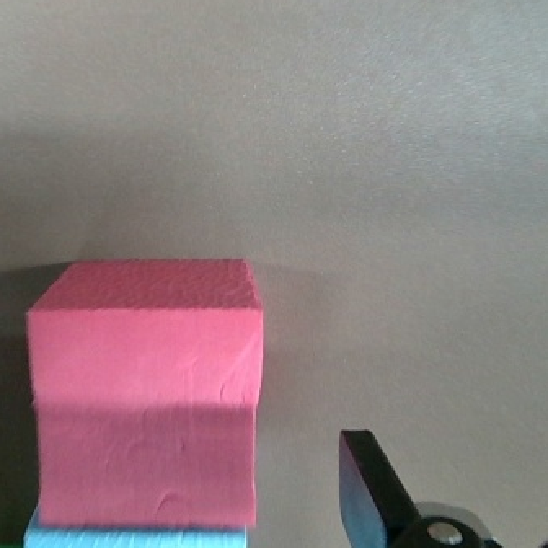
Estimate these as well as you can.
How wide must the gripper open to fit around the red block, in centimetres? A rough figure will do. Just the number. -> 5
Measure longest side of the red block. [centimetres] A rough figure will do. Just the number. -> 8
distance camera the red block
[centimetres] A rough figure will do. Just the number. -> 15
